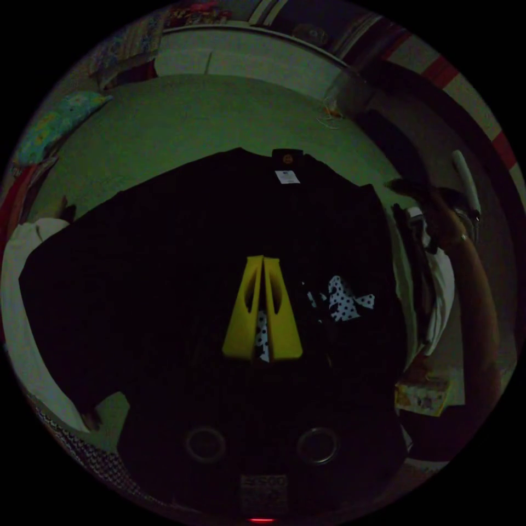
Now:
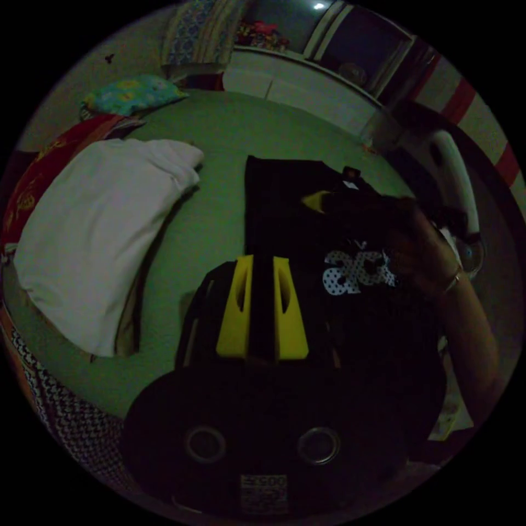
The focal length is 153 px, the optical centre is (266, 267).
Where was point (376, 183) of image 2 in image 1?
[338, 158]
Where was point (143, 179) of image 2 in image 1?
out of view
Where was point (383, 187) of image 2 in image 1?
[350, 162]
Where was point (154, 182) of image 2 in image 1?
out of view
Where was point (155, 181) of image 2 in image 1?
out of view
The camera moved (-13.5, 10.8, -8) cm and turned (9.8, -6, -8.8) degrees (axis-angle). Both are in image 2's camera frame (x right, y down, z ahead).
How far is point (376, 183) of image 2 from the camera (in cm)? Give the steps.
Match in image 1: (338, 158)
Lens distortion: too large to triangulate
Estimated depth ≈ 45.1 cm
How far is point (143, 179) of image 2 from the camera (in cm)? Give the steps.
Match in image 1: out of view, so can't triangulate
Estimated depth ≈ 13.9 cm
